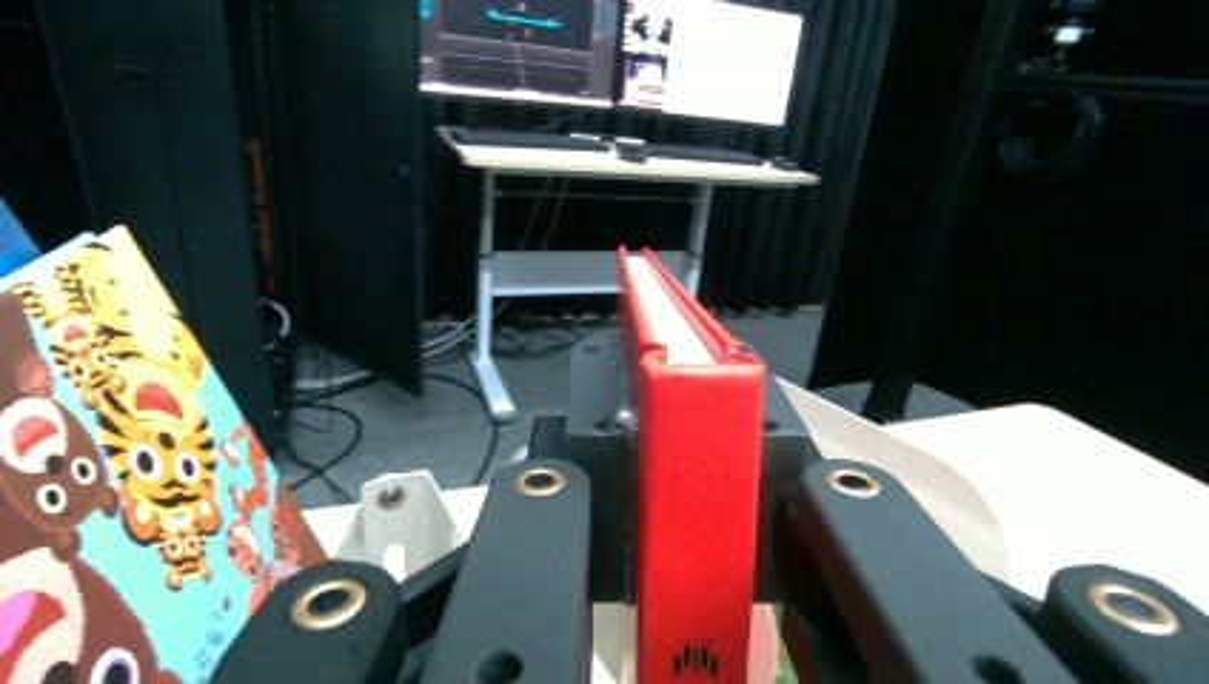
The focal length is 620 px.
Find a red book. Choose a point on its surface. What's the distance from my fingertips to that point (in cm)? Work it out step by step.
Where the fingertips would meet: pixel (660, 377), depth ≈ 11.2 cm
Red book: pixel (711, 448), depth ≈ 6.6 cm
Forward = object depth - fingertip depth = 6.6 - 11.2 = -4.6 cm
Right of the fingertips ≈ 0.1 cm
Down from the fingertips ≈ 0.5 cm
Distance = sqrt(forward^2 + right^2 + down^2) = sqrt((-4.6)^2 + 0.1^2 + 0.5^2) = 4.6 cm
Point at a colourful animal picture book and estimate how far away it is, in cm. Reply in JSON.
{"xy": [158, 534], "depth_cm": 13.7}
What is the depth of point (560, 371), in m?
2.175
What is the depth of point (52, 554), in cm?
11.0
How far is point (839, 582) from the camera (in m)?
0.061
